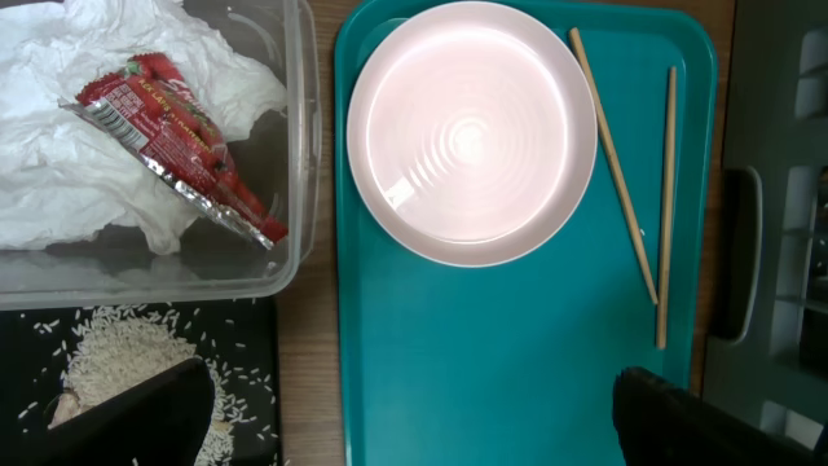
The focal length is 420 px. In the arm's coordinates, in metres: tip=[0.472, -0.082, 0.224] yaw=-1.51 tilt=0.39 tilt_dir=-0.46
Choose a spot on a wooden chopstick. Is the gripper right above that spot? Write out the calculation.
Wooden chopstick: pixel (634, 228)
Where the gripper would land: (353, 244)
Offset right in the picture ≈ 0.232 m
Offset up in the picture ≈ 0.010 m
Picture right, in the arm's axes = (cos(yaw), sin(yaw)) = (cos(-1.51), sin(-1.51)) = (0.061, -0.998)
Picture up, in the arm's axes = (-sin(yaw), cos(yaw)) = (0.998, 0.061)
Move = offset right × picture right + offset up × picture up = 0.232 × (0.061, -0.998) + 0.010 × (0.998, 0.061) = (0.024, -0.231) m
New position = tip + move = (0.472, -0.082) + (0.024, -0.231) = (0.496, -0.313) m
Length of the move = √(0.024² + (-0.231)²) = 0.232 m
Lined up (within 0.02 m)? 0.232 ≥ 0.02, so no
